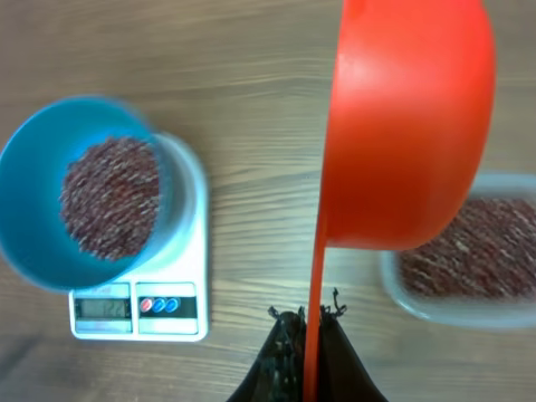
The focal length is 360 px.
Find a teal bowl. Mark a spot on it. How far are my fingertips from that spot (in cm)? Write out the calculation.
Where the fingertips would meet: pixel (315, 332), depth ≈ 9.5 cm
Teal bowl: pixel (79, 121), depth ≈ 33.8 cm
Ahead = object depth − fingertip depth = 33.8 − 9.5 = 24.3 cm
Right of the fingertips ≈ -22.2 cm
Down from the fingertips ≈ -10.8 cm
Straight-line distance = √(ahead² + right² + down²) = √(24.3² + (-22.2)² + (-10.8)²) = 34.6 cm
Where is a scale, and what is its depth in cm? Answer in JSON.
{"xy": [149, 306], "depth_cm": 37.4}
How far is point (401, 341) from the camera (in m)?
0.36
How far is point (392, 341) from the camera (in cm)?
35.9
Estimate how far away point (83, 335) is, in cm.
38.4
